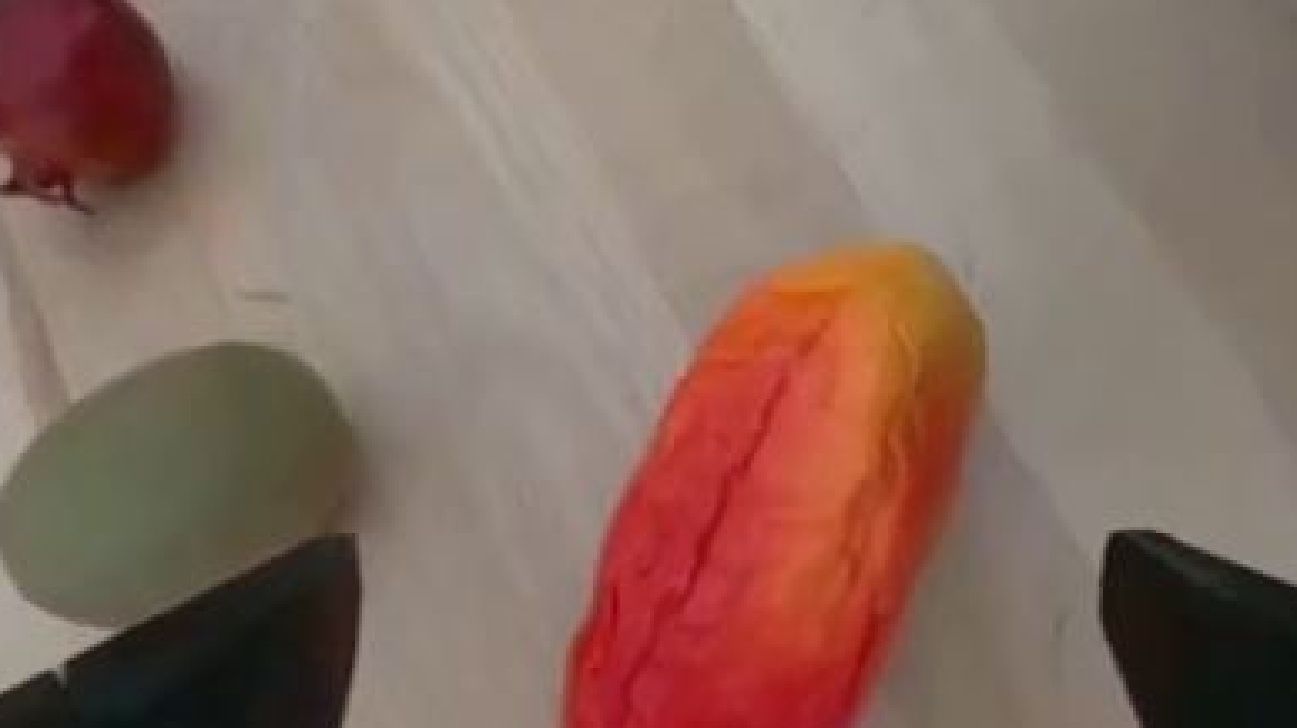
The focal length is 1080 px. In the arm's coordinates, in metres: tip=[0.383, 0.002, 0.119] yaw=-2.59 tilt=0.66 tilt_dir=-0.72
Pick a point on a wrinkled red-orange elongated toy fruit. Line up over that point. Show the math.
Wrinkled red-orange elongated toy fruit: at (789, 491)
Spot straight below the gripper: (782, 617)
Gap right in the image ≈ 0.002 m
Gap up in the image ≈ 0.020 m
Image right, in the arm's axes = (cos(yaw), sin(yaw)) = (cos(-2.59), sin(-2.59)) = (-0.852, -0.524)
Image up, in the arm's axes = (-sin(yaw), cos(yaw)) = (0.524, -0.852)
Move = gap right × image right + gap up × image up = 0.002 × (-0.852, -0.524) + 0.020 × (0.524, -0.852) = (0.009, -0.018) m
Target = tip + move = (0.383, 0.002) + (0.009, -0.018) = (0.392, -0.016) m
Length of the move = √(0.009² + (-0.018)²) = 0.02012 m
Lined up already (within 0.02 m)? 0.02012 ≥ 0.02, so no
